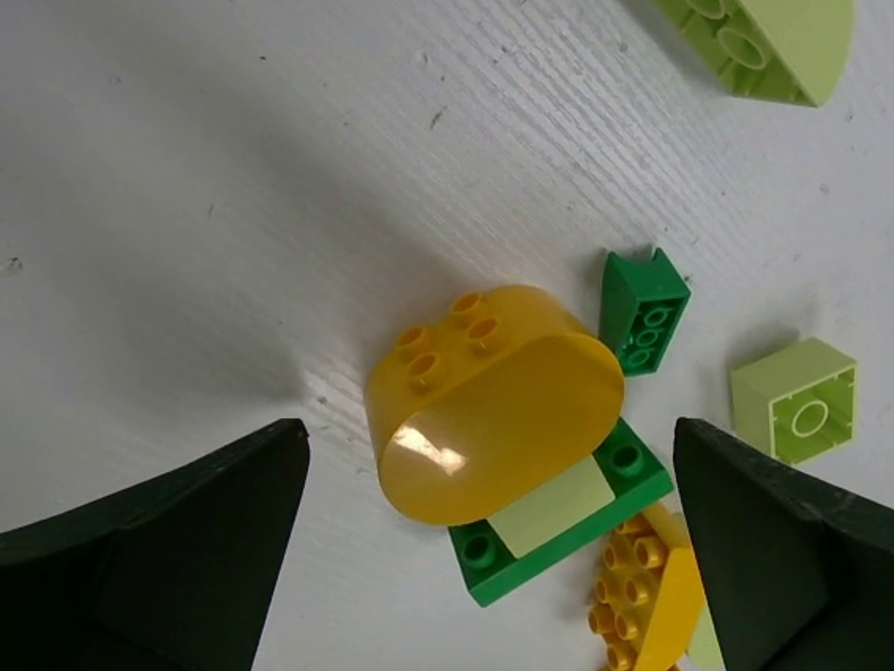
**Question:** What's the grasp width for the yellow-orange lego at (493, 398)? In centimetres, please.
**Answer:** About 5.6 centimetres

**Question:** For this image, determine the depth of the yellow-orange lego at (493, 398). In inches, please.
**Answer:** About 5.5 inches

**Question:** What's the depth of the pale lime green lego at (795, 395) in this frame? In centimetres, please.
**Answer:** About 18.9 centimetres

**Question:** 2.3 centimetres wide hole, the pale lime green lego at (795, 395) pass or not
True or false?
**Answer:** False

